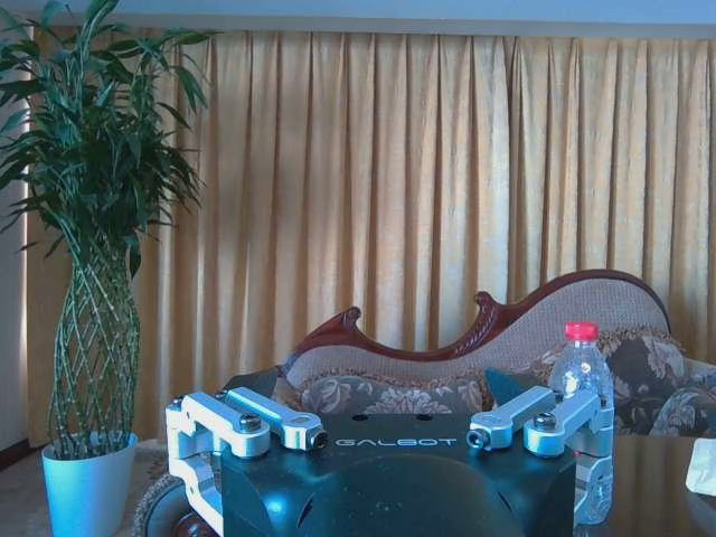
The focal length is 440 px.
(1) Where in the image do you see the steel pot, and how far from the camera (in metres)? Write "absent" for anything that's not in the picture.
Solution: absent
(2) How far back from the lens is the white pot? Give it in metres. Digits only. Write "absent" for anything that's not in the picture.
Solution: 1.63
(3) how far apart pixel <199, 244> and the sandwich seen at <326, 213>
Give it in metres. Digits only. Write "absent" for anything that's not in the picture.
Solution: absent
